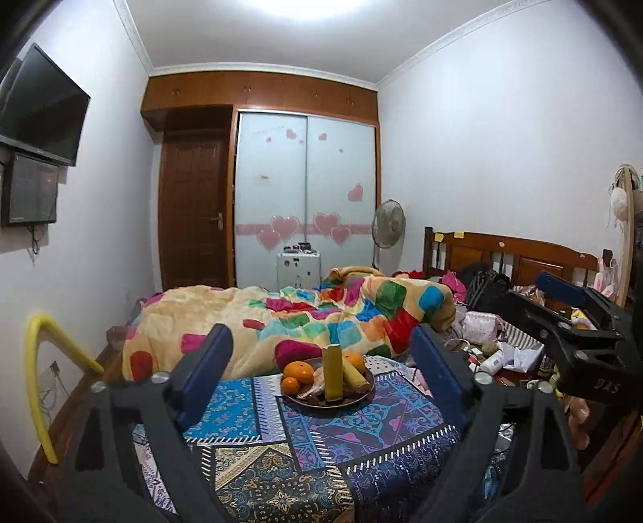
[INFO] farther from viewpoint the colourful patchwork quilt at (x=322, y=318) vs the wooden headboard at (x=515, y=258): the wooden headboard
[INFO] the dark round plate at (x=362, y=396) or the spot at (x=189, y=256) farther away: the spot at (x=189, y=256)
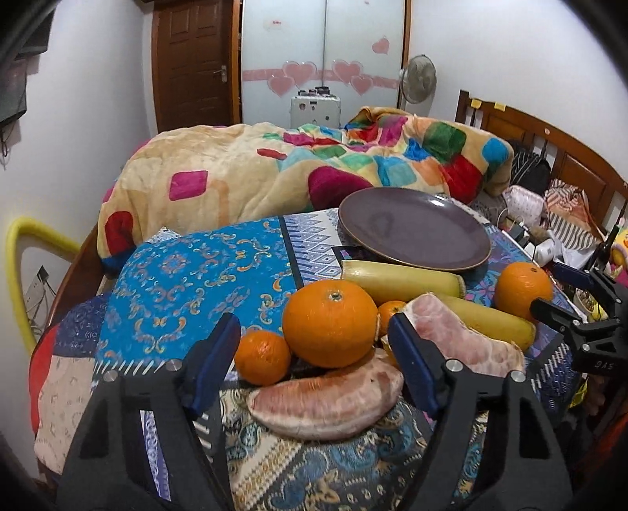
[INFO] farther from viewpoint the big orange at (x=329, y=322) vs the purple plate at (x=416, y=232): the purple plate
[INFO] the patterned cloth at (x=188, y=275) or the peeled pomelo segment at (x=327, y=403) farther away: the patterned cloth
